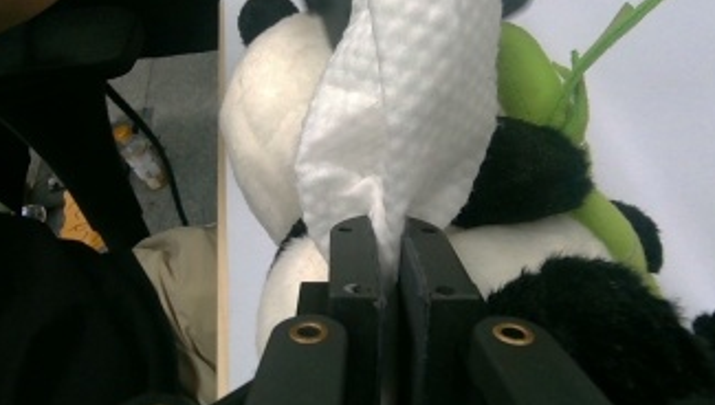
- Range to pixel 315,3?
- Maybe 13.5 cm.
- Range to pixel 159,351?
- Maybe 33.4 cm.
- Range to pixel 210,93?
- Maybe 149.8 cm.
